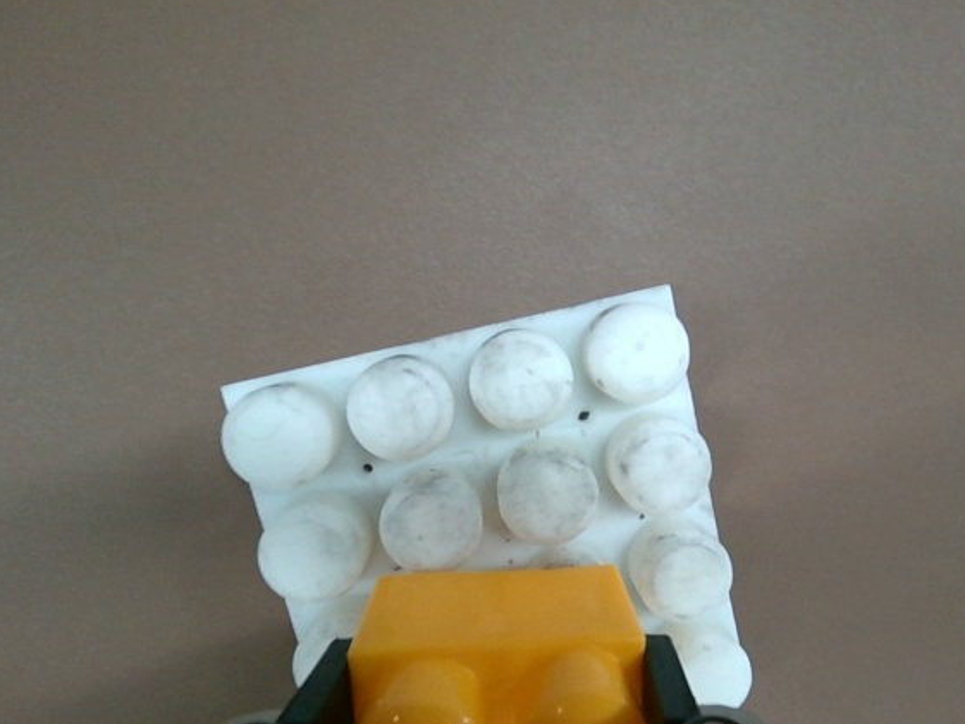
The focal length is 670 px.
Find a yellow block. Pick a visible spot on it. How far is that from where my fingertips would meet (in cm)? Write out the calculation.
Where the fingertips would meet: pixel (503, 665), depth ~ 16.4 cm
Yellow block: pixel (484, 671), depth ~ 13.3 cm
Forward = object depth - fingertip depth = 13.3 - 16.4 = -3.1 cm
Right of the fingertips ~ -0.2 cm
Down from the fingertips ~ -1.1 cm
Straight-line distance = sqrt(forward**2 + right**2 + down**2) = sqrt((-3.1)**2 + (-0.2)**2 + (-1.1)**2) = 3.3 cm
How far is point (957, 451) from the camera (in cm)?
20.9
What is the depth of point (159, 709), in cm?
19.3
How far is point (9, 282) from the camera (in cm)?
17.6
